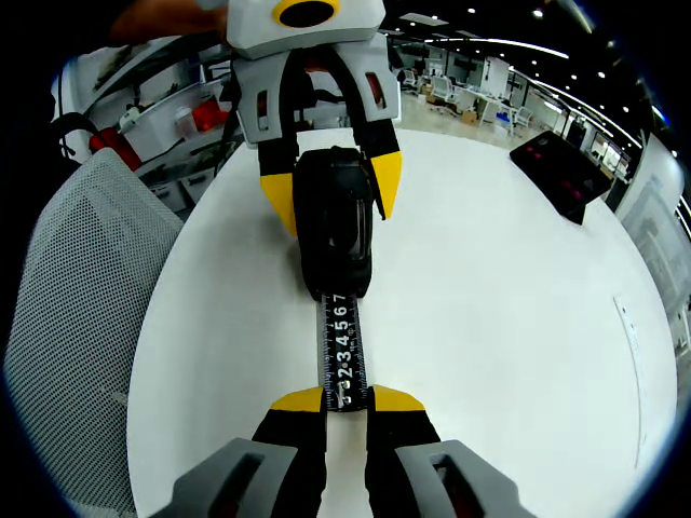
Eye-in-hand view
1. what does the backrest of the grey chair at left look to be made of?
It looks like woven mesh fabric.
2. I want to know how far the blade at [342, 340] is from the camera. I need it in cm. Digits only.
13.4
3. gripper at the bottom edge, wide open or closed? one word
Closed
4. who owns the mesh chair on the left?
Can't tell who owns it from the photo.
